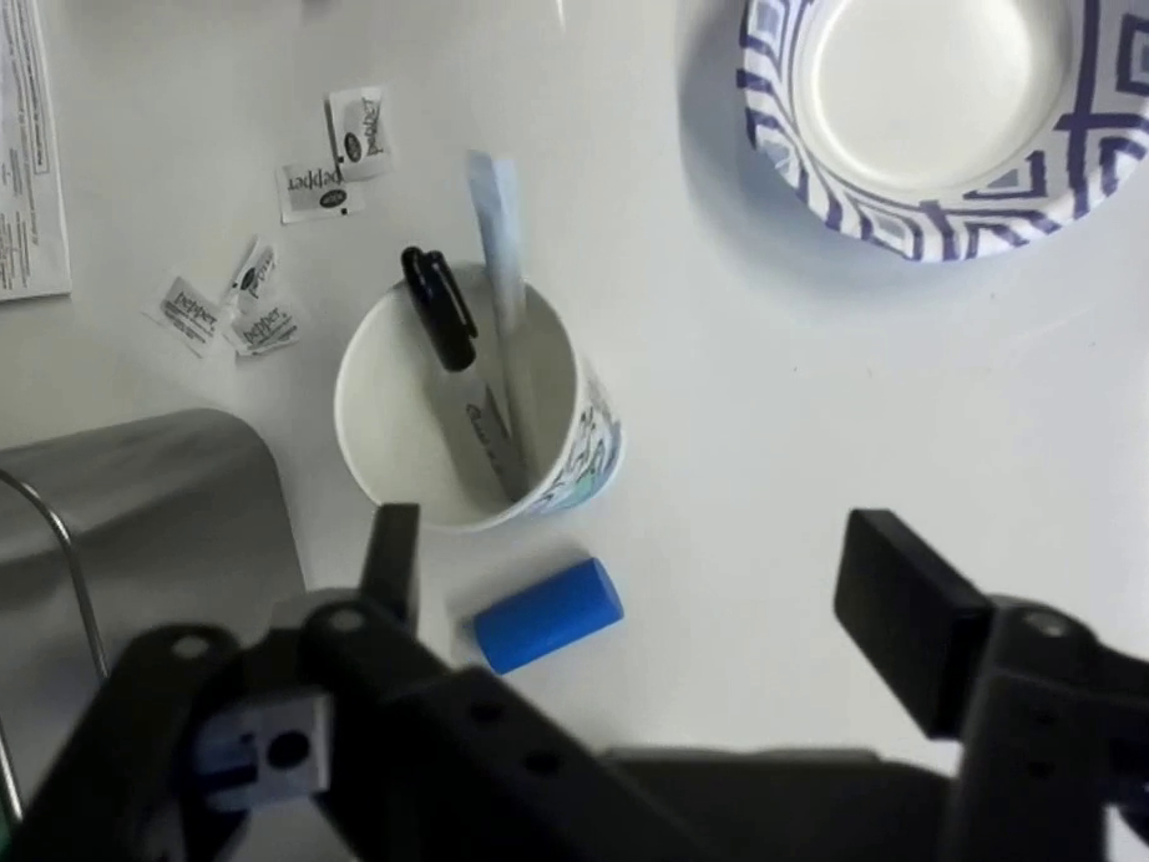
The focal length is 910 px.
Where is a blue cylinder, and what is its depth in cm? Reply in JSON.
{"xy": [565, 608], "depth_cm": 39.5}
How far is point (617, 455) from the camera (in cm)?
39.6
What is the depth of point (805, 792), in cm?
9.1
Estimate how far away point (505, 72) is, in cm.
39.0
